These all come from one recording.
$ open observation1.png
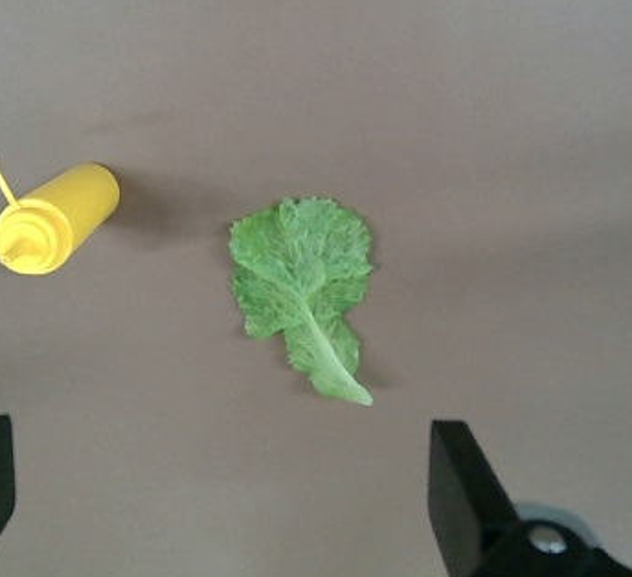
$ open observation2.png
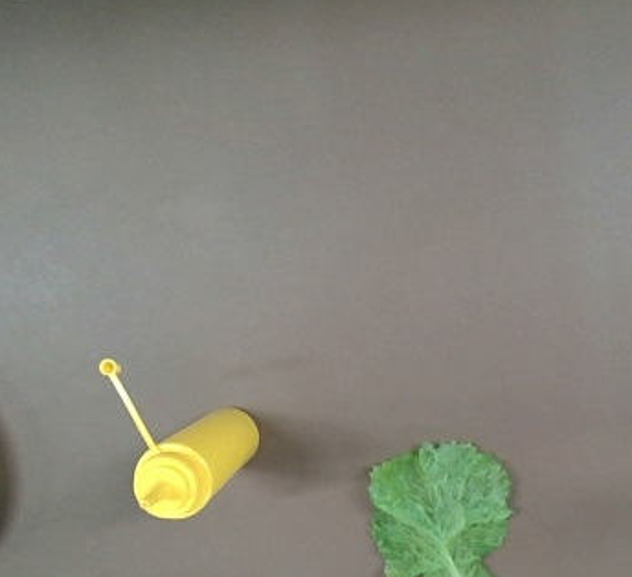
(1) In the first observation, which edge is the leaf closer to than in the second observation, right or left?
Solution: Left
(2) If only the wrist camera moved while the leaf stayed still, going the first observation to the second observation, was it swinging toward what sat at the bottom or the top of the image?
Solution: The top
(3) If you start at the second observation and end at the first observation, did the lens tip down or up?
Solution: Down
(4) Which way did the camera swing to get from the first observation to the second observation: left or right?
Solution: Left
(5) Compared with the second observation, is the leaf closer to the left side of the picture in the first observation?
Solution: Yes
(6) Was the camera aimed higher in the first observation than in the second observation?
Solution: No
